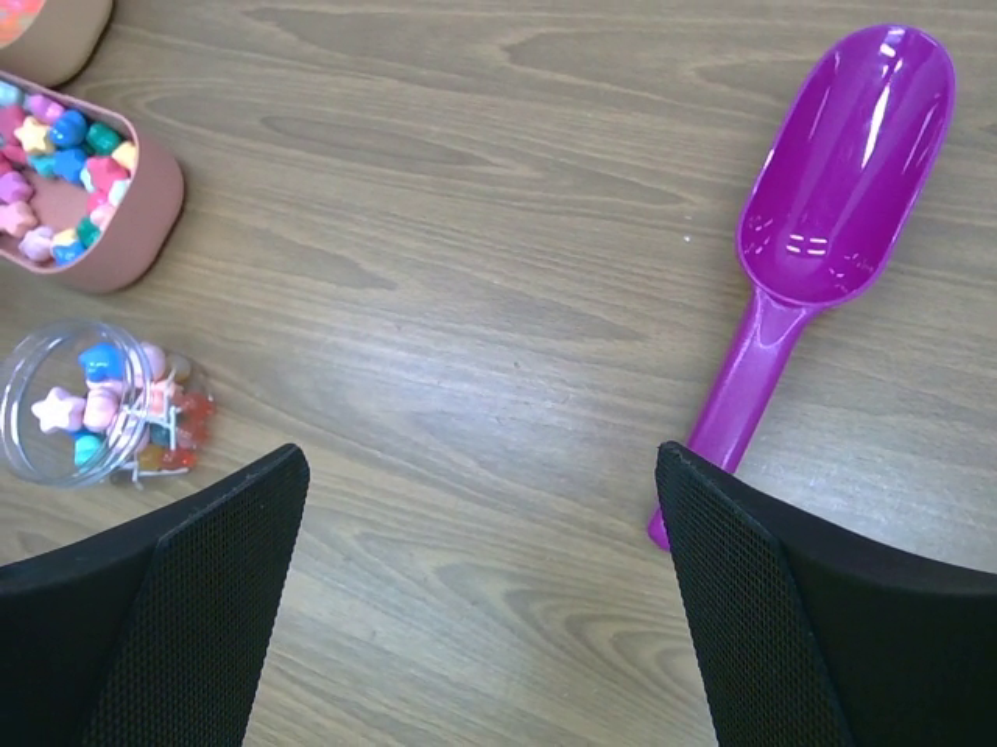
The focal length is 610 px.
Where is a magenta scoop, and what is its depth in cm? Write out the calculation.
Position in the image: (860, 139)
Opposite edges: (743, 213), (877, 276)
Apparent size = sqrt((877 - 743)^2 + (276 - 213)^2) = 148 px
Actual size ≈ 5.7 cm
Distance = focal length * actual size / apparent size = 610 * 5.7 / 148 = 23.5 cm
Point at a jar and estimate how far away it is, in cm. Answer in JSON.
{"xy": [98, 405], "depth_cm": 31.5}
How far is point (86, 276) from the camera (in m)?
0.350
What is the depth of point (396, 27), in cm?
37.0
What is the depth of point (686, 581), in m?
0.126
